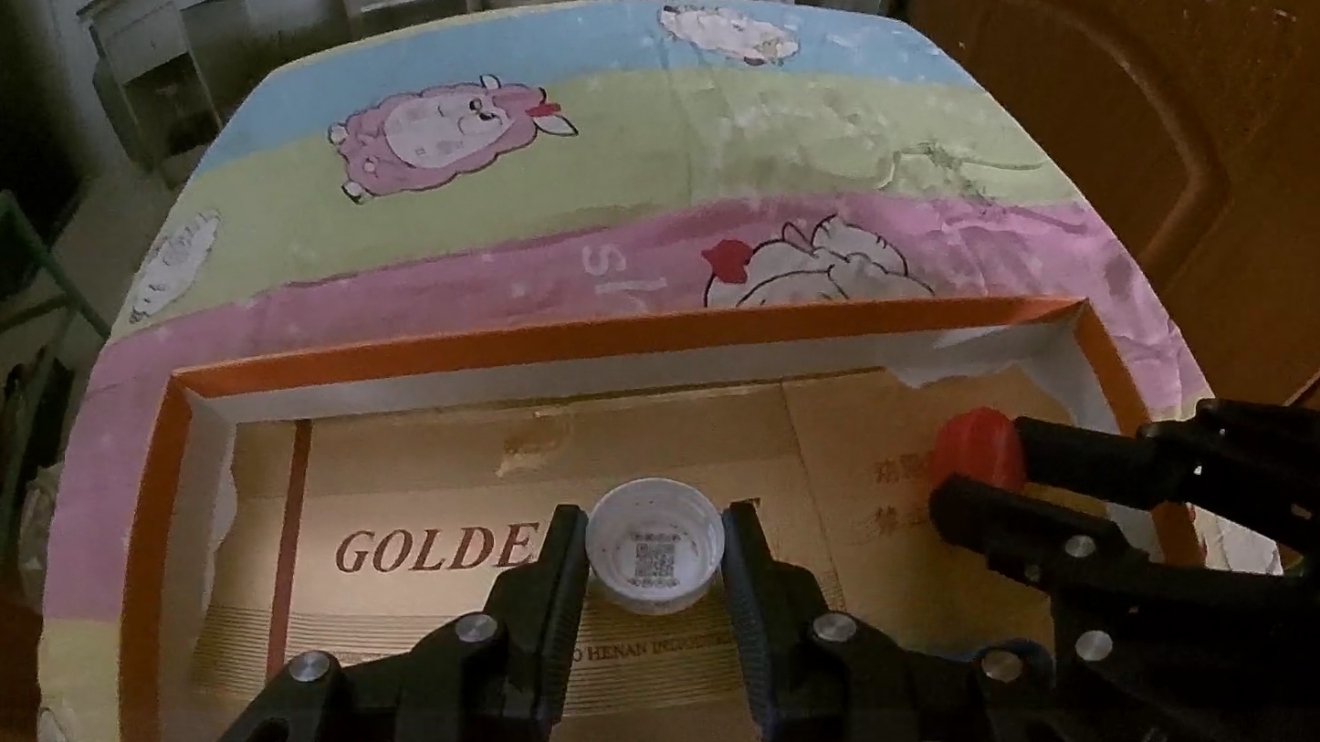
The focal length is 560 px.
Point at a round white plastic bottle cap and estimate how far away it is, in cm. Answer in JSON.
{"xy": [655, 548], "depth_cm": 12.2}
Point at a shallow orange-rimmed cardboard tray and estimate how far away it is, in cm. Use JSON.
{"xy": [573, 337], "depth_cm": 13.8}
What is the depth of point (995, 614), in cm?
12.4
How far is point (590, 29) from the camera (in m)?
0.31
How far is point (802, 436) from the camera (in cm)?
15.5
